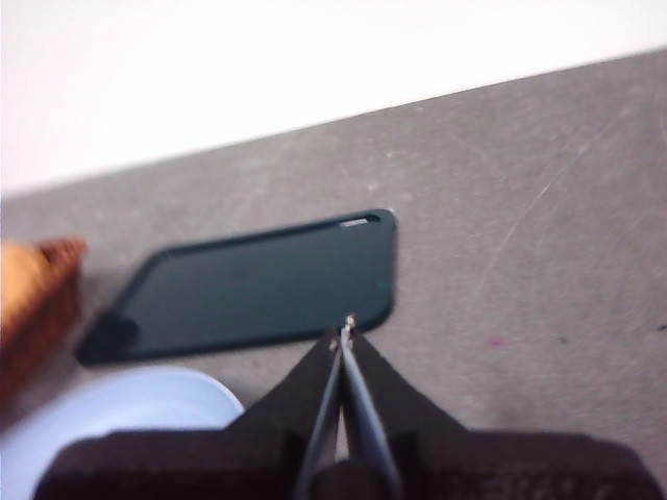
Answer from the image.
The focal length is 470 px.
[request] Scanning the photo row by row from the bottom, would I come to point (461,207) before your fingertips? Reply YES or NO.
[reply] NO.
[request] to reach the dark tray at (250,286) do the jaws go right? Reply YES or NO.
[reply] NO.
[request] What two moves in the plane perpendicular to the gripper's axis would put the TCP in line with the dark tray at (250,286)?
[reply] You'd move 8.0 cm left and 10.7 cm down.
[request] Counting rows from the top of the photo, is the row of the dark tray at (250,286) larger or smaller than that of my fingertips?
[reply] The row number is smaller for the dark tray at (250,286).
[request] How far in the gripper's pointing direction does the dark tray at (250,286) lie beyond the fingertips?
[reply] 26.4 cm ahead.
